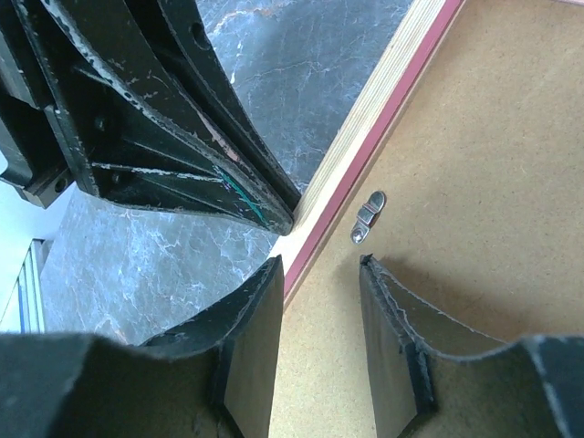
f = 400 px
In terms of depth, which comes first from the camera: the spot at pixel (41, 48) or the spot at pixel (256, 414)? The spot at pixel (256, 414), I think.
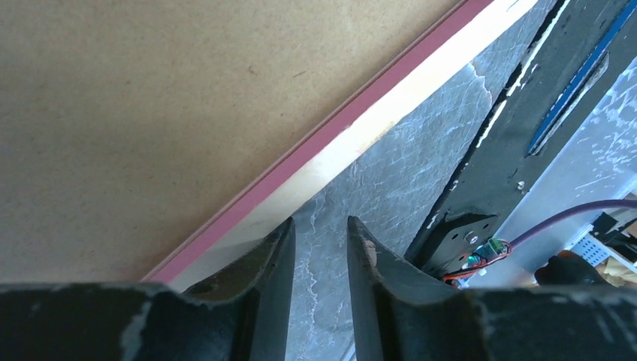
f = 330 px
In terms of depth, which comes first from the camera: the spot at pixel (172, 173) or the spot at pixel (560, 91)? The spot at pixel (172, 173), I think.
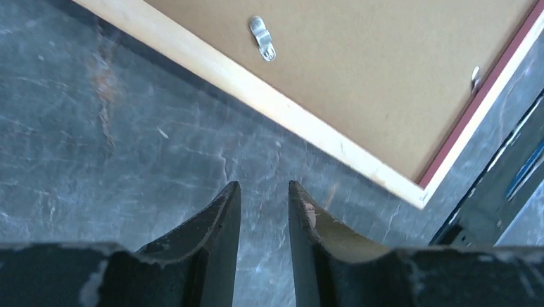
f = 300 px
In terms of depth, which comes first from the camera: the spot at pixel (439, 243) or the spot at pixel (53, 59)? The spot at pixel (53, 59), I think.
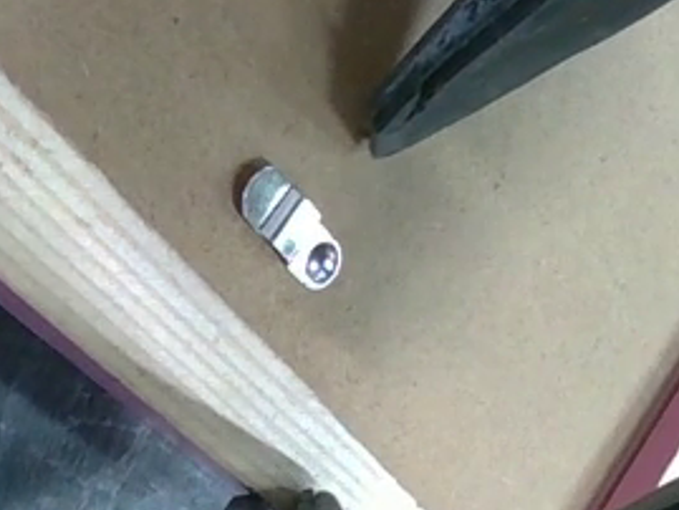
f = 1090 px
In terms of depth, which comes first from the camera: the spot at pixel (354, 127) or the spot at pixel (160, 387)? The spot at pixel (160, 387), I think.
